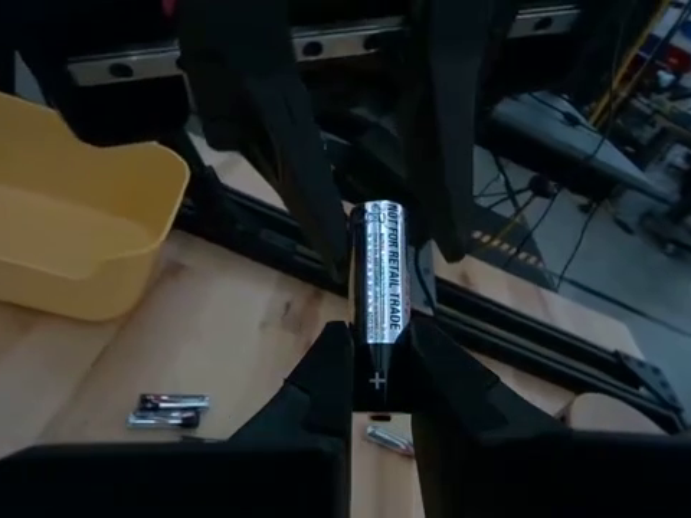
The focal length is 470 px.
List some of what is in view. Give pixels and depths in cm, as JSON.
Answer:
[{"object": "battery", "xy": [379, 294], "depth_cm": 10.6}]

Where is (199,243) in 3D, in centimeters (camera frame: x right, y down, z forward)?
(-13.5, -1.4, 42.8)

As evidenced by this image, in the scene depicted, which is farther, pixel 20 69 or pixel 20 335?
pixel 20 69

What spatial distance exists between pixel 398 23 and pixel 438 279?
38.3 cm

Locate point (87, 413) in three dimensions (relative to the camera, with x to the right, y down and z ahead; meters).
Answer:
(-0.154, 0.092, 0.271)

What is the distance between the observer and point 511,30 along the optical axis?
162 millimetres

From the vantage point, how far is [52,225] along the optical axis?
0.366m

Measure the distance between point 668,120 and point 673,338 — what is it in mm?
1954

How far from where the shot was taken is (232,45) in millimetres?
121

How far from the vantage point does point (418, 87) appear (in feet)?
0.475

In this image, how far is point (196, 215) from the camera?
425 mm

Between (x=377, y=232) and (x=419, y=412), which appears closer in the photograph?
(x=419, y=412)

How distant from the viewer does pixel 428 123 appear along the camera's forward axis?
138 mm

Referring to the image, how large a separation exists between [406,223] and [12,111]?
36.6cm

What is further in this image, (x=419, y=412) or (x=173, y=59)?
(x=173, y=59)

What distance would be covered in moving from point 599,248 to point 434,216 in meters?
3.741

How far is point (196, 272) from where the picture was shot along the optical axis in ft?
1.309

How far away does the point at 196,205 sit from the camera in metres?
0.421
